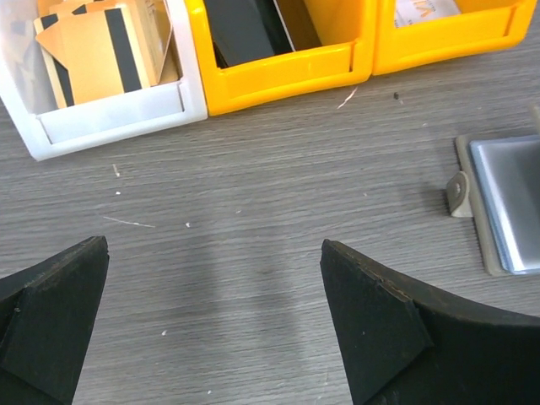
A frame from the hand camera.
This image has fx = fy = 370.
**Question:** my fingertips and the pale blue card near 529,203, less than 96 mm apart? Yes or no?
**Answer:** No.

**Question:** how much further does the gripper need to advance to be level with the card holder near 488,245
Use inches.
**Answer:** 2.2 in.

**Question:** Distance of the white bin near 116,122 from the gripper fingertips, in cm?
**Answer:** 13.2 cm.

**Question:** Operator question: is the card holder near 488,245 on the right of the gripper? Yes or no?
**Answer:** Yes.

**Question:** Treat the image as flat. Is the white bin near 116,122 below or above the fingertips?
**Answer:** Above.

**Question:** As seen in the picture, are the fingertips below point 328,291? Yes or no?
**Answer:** No.

